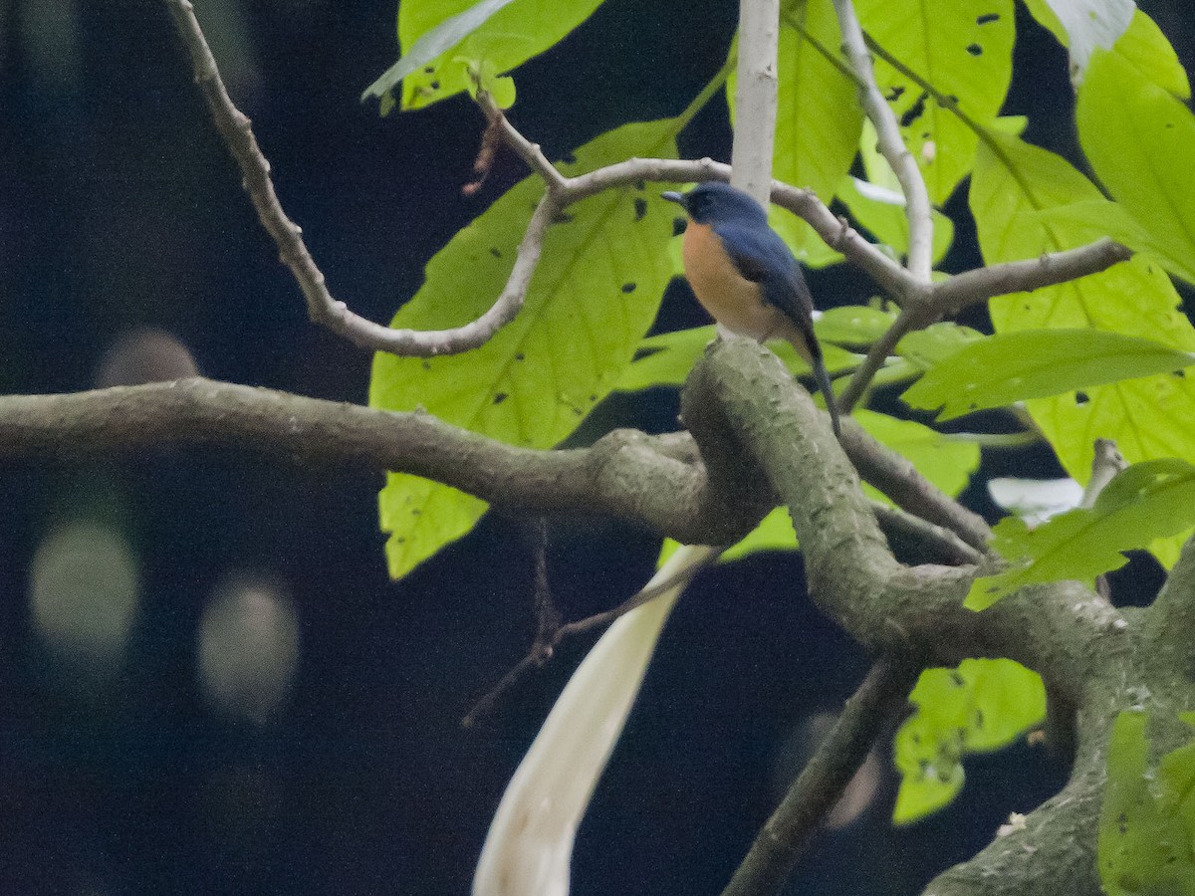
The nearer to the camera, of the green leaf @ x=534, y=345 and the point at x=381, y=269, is the green leaf @ x=534, y=345.
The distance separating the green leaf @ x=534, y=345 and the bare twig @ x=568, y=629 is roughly 14 centimetres.
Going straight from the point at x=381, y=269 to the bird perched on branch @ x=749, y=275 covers 23 centimetres.
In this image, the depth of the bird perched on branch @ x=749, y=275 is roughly 80 centimetres.
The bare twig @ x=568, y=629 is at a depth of 76 centimetres.
